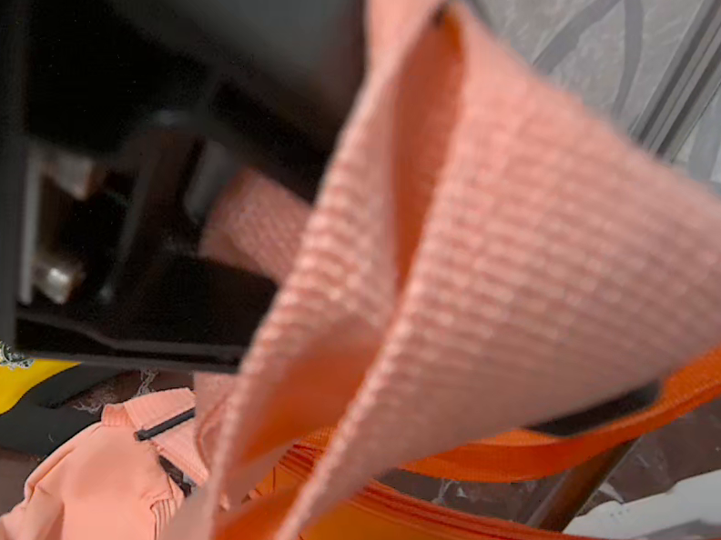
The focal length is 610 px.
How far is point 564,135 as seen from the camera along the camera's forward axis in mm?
52

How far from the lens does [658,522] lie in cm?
44.2

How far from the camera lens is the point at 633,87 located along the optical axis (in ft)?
2.266

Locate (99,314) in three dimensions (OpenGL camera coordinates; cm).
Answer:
(-3.3, -0.5, -7.2)

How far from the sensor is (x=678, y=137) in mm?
703

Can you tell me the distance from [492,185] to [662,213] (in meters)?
0.013

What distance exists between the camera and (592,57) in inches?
25.72

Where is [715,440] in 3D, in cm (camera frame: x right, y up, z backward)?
(26.0, -12.7, -55.9)

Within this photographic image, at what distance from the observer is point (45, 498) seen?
0.352 meters

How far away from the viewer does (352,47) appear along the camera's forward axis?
0.169ft

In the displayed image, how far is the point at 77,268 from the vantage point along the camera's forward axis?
0.067 metres

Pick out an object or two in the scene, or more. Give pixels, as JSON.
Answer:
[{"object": "strap", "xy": [463, 238]}]
